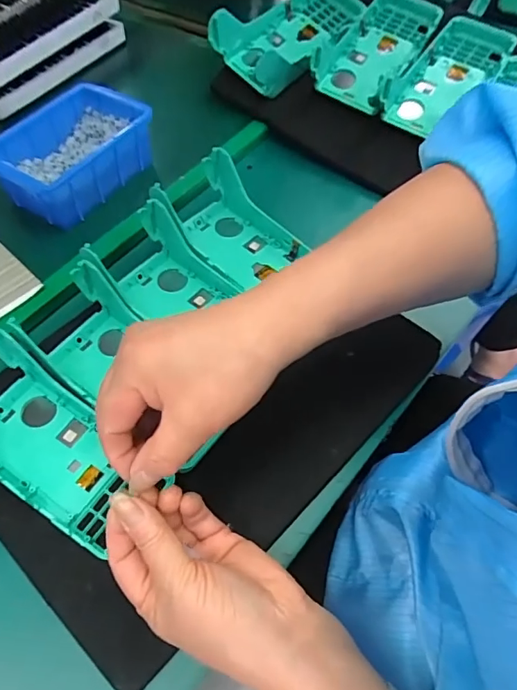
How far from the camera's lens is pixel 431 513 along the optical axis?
1.057 ft

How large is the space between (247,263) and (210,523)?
247 millimetres

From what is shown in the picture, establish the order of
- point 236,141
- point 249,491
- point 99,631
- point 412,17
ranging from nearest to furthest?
1. point 99,631
2. point 249,491
3. point 236,141
4. point 412,17

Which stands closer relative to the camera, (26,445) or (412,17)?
(26,445)

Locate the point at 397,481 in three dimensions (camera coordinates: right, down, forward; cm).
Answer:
(10.2, 10.4, 34.7)

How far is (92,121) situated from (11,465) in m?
0.367

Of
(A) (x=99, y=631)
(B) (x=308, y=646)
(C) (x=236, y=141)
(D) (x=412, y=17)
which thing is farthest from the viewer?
(D) (x=412, y=17)

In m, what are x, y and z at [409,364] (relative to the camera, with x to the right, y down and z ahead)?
(0.119, 0.018, 0.389)

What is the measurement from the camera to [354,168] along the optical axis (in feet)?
1.720

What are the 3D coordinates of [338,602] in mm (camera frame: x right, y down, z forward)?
(61, 201, 344)

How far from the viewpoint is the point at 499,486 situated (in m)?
0.242

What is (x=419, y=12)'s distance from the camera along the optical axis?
0.583m

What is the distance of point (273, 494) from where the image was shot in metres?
0.320

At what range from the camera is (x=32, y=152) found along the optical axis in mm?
476

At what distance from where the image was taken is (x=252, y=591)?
223mm

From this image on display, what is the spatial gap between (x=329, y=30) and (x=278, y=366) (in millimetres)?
511

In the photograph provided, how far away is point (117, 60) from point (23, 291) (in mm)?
389

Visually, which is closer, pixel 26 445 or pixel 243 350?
pixel 243 350

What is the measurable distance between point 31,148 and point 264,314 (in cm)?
38.0

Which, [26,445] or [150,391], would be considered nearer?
[150,391]

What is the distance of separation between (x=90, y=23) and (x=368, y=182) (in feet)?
1.282

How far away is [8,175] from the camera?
0.417m

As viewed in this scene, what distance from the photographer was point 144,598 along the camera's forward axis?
233 mm
